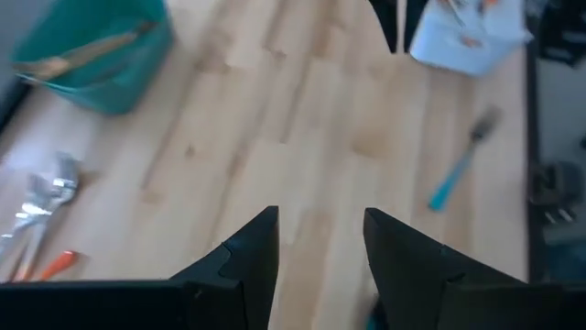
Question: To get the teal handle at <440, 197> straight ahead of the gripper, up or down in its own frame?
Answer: In the tool frame, pointing straight at the teal handle at <440, 197> requires the gripper to move down.

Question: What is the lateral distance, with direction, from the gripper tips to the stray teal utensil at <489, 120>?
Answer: For the stray teal utensil at <489, 120>: 26.4 centimeters right.

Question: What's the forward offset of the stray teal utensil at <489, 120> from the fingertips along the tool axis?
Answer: 32.0 centimeters ahead.

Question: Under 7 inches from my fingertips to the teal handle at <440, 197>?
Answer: No

